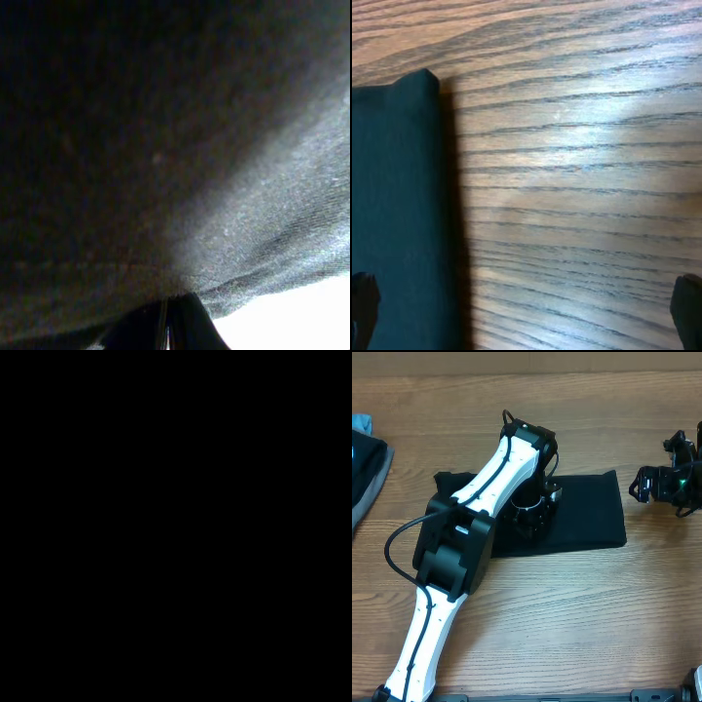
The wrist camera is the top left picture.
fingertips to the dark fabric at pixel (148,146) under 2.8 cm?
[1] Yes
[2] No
[2]
